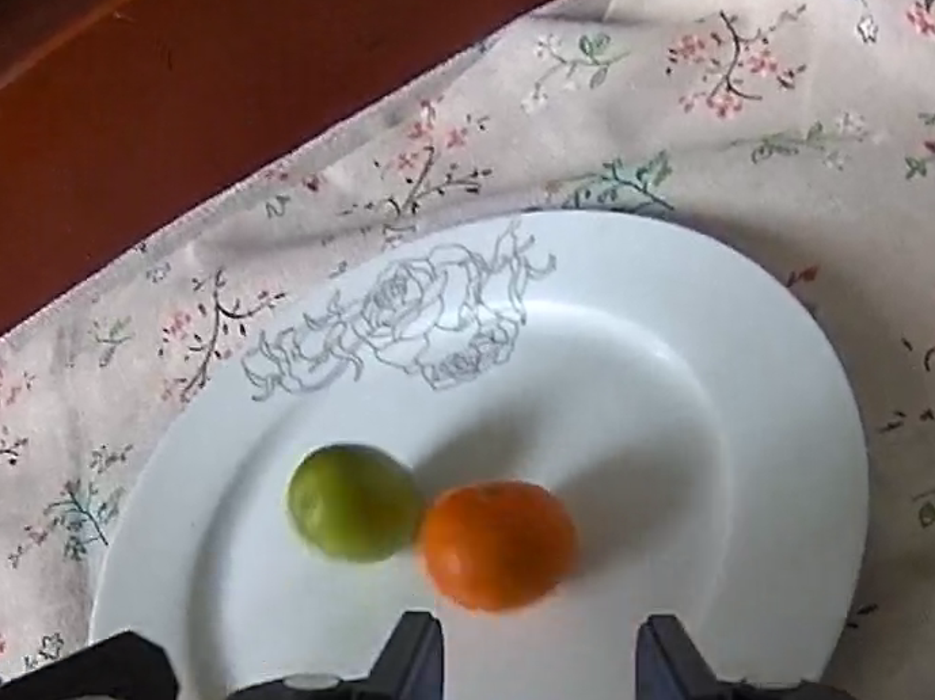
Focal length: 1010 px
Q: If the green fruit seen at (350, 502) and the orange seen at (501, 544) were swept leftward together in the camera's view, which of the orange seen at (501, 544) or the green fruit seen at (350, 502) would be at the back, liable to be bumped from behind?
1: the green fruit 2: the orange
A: 2: the orange
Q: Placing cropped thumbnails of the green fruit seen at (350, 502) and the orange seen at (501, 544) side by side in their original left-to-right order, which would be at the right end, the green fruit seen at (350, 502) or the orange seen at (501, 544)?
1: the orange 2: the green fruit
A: 1: the orange
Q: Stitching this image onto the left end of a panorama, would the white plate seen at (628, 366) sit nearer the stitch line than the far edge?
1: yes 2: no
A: 1: yes
